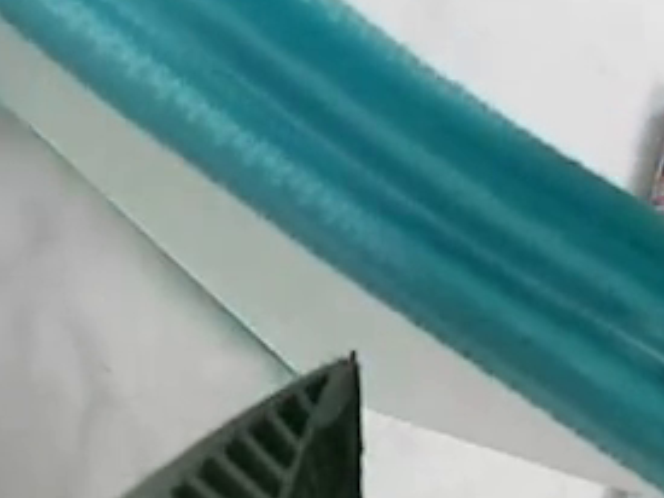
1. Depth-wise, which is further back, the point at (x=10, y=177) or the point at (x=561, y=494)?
the point at (x=561, y=494)
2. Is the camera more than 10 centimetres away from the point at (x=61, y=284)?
yes
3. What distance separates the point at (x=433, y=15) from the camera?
34.1 centimetres
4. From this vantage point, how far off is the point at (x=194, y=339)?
31.6 centimetres
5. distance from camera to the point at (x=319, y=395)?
12.9 centimetres
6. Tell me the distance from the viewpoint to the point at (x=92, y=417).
30.7 centimetres
